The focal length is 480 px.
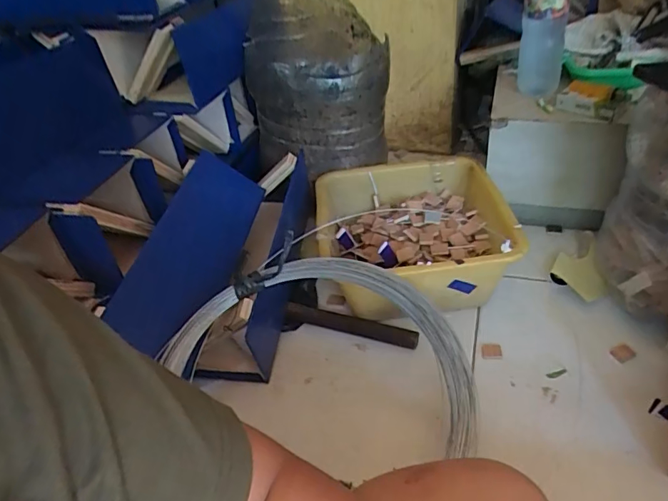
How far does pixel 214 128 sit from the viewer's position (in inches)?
33.67

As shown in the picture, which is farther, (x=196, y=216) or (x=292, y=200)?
(x=292, y=200)

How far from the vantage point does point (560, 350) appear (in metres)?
0.608

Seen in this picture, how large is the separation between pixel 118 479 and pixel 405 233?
555mm

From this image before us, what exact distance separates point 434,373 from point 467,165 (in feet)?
1.128

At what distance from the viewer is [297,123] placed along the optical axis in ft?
2.455

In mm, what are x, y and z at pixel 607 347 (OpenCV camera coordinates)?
(362, 128, 607)

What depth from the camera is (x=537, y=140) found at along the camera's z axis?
759 millimetres

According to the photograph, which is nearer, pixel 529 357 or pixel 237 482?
pixel 237 482

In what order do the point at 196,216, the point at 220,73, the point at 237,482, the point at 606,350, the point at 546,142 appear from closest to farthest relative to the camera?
the point at 237,482, the point at 606,350, the point at 196,216, the point at 546,142, the point at 220,73

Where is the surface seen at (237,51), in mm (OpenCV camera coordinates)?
(-162, -337, 827)

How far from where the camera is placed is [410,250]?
67.2cm

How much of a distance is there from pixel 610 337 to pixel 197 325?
0.531 meters

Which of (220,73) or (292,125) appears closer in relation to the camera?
(292,125)

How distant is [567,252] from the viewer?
29.46 inches

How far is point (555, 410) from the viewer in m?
0.550

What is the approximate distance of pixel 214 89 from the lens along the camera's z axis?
0.920 meters

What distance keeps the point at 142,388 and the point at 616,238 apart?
65.9cm

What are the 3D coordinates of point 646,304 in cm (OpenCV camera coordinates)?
(39.3, 6.8, 57.3)

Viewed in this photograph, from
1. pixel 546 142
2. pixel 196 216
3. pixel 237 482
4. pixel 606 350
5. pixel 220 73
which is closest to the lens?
pixel 237 482

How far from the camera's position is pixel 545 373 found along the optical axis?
0.588 metres

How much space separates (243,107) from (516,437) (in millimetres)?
701

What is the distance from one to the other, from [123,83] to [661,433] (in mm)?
846
